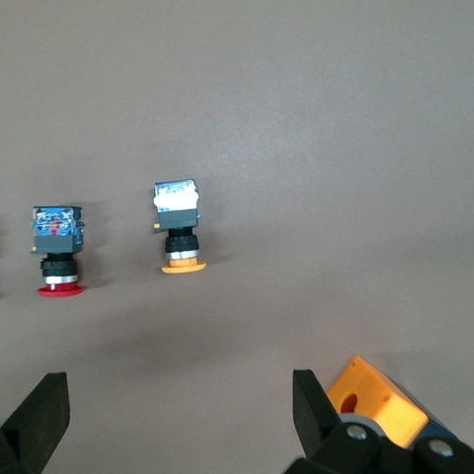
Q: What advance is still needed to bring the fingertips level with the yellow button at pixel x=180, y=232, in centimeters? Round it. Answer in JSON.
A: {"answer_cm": 17}
